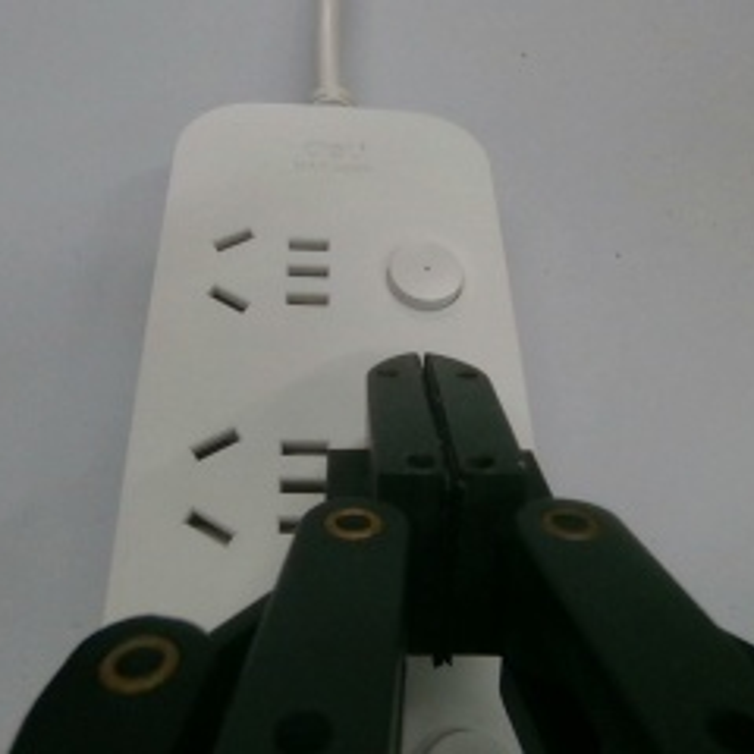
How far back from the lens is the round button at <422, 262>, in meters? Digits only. 0.129
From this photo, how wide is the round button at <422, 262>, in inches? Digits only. 0.5
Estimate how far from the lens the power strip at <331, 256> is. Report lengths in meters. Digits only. 0.130
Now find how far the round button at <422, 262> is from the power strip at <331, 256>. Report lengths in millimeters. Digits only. 17
